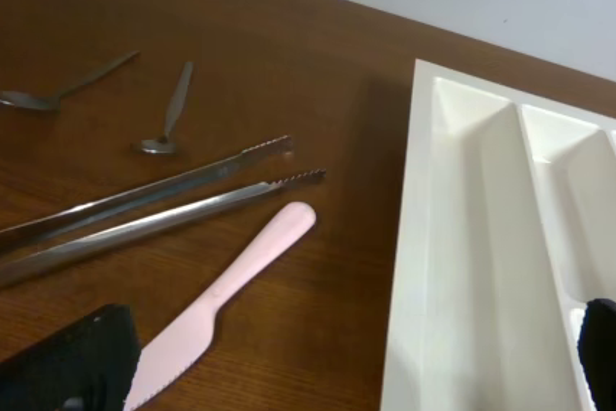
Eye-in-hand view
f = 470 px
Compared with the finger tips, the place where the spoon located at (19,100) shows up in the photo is higher.
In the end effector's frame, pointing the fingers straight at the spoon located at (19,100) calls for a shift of 23.7 cm left and 3.1 cm down.
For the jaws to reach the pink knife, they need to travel 8.7 cm left, 10.6 cm down and 9.1 cm forward.
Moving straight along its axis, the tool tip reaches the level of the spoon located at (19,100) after 23.5 cm.
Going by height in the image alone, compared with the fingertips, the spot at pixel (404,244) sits higher.
